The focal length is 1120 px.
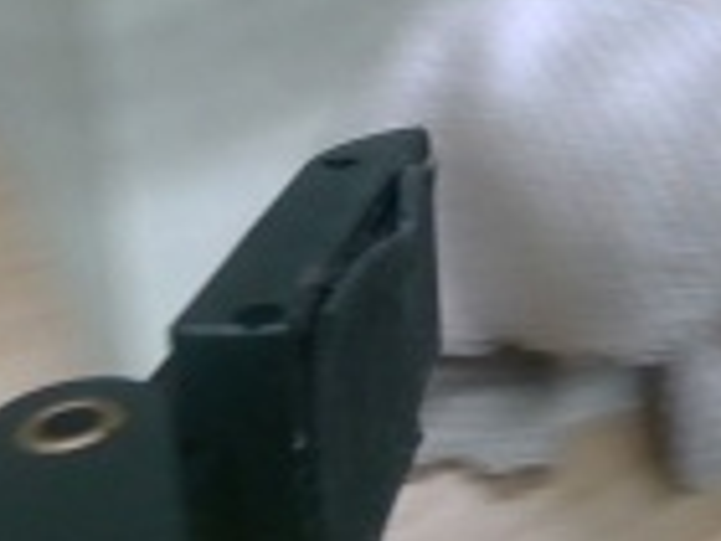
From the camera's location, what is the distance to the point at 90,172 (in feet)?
0.72

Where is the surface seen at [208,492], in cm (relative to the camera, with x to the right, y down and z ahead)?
(-0.9, 1.4, 7.9)

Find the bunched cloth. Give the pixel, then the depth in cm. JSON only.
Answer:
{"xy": [697, 172], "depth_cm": 13.9}

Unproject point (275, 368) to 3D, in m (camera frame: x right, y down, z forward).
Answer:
(-0.005, 0.006, 0.075)

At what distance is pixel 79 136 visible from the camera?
225 mm

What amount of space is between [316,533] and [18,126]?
16.6 centimetres

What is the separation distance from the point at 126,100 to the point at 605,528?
12.2 cm

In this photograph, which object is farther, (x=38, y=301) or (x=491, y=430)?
(x=38, y=301)

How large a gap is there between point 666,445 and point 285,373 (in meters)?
0.12

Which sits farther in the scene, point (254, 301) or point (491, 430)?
point (491, 430)

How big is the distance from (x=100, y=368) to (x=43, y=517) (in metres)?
0.13

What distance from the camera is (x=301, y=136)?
221mm

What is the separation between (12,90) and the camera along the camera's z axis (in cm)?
23.2

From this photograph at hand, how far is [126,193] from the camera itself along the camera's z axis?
218 mm

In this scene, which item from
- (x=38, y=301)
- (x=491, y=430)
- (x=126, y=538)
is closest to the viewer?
(x=126, y=538)

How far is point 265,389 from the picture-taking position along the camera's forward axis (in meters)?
0.08

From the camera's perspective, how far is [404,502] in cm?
18.3

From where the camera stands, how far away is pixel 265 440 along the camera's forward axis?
0.08 m
